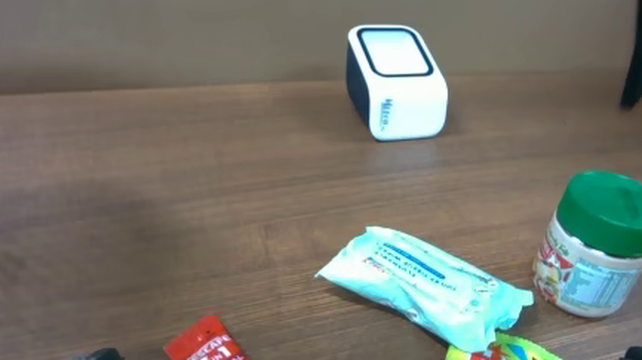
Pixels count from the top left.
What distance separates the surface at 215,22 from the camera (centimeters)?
About 58.2 cm.
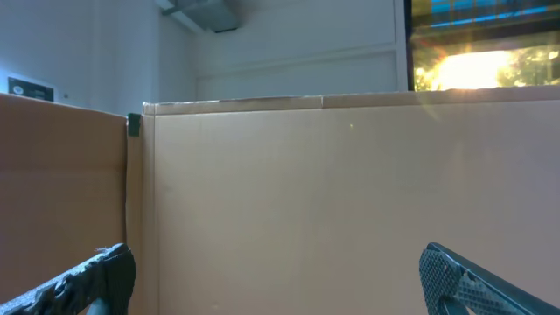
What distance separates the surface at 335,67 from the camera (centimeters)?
About 227.7 cm.
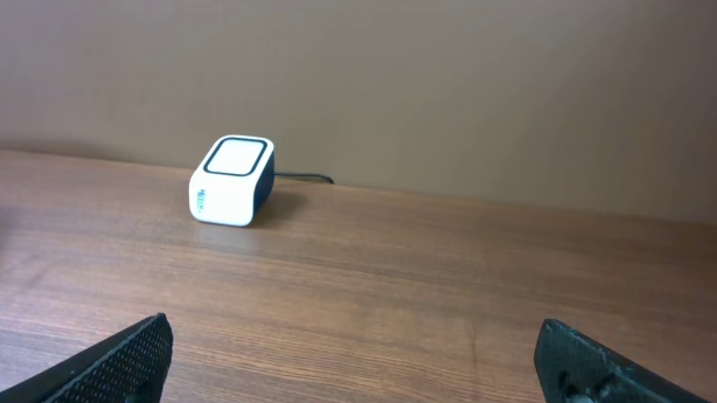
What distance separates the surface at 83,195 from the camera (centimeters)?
About 56.0 cm.
